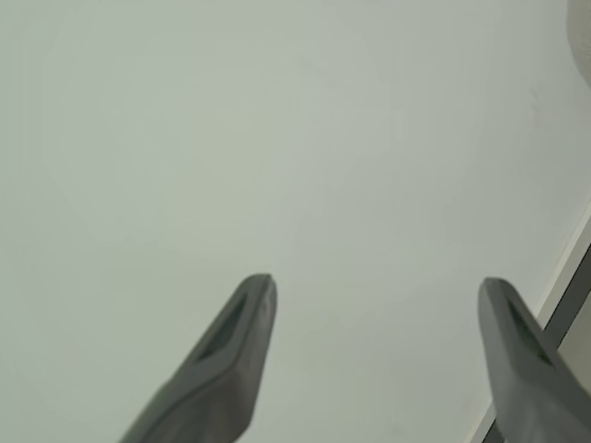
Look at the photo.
[INFO] viewer distance to the point at [84, 122]: 65.8 cm
[INFO] lens-to-point at [127, 310] distance: 76.4 cm
[INFO] the point at [59, 143] depth from viewpoint: 67.0 cm
[INFO] viewer distance to the point at [420, 315]: 74.9 cm
[INFO] closer: the point at [122, 327] or the point at [428, 173]: The point at [428, 173]
